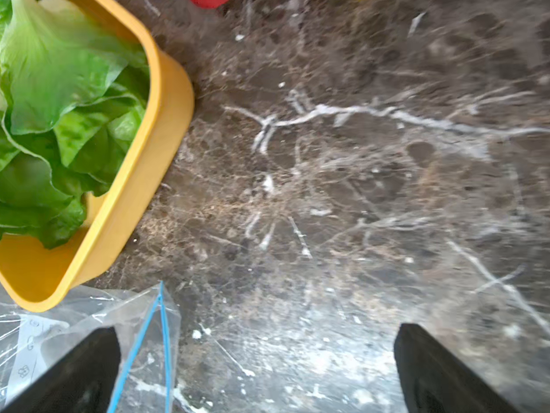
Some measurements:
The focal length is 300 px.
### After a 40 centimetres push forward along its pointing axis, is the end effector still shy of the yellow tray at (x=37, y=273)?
no

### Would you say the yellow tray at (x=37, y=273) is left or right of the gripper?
left

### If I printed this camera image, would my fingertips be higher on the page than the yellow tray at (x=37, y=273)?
no

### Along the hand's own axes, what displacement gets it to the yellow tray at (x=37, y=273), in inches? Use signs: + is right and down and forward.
-8.4, 4.8, 6.0

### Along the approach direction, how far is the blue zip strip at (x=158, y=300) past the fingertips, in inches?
5.6

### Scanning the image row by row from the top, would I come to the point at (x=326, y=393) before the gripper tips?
no

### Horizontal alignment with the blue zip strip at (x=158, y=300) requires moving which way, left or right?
left

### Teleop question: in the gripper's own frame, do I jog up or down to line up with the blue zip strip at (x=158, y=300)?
down

